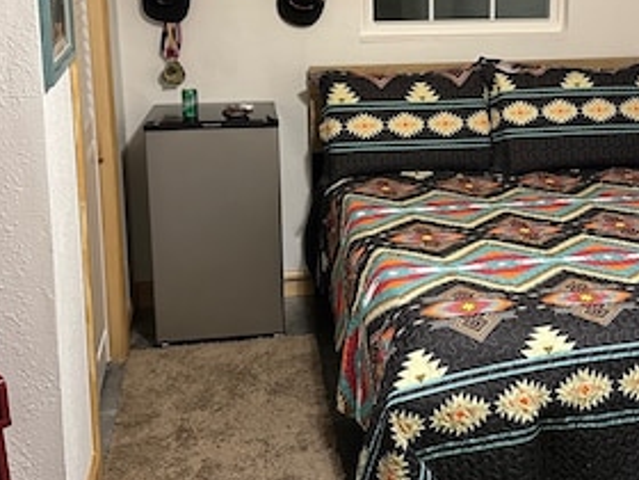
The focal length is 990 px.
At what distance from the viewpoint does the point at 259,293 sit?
3.77 meters

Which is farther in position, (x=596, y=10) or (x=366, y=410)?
(x=596, y=10)

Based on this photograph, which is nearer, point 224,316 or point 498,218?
point 498,218

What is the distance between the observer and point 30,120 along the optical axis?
6.98 feet

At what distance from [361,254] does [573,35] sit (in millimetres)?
1682

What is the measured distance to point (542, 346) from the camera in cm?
230

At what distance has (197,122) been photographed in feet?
12.0

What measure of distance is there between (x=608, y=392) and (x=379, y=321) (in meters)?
0.60

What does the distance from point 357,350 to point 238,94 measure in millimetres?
1618

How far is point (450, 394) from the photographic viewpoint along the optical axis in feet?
7.33

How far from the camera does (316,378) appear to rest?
346 cm

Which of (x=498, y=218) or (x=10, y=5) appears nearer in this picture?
(x=10, y=5)

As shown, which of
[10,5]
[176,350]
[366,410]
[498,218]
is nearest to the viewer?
[10,5]

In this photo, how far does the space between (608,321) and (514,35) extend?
197 cm

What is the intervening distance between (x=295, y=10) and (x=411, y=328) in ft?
6.03

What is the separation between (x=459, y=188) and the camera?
140 inches

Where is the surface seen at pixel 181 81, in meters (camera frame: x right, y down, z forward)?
(-0.54, -0.63, 3.92)

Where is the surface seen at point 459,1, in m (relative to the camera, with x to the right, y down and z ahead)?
(0.59, -1.01, 4.09)

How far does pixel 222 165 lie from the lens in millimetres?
3615

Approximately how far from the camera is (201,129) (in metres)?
3.59

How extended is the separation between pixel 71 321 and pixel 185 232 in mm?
1195

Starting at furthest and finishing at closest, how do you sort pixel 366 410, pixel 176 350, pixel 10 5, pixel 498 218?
pixel 176 350 > pixel 498 218 > pixel 366 410 > pixel 10 5

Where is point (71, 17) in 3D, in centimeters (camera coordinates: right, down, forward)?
(-68, -62, 277)
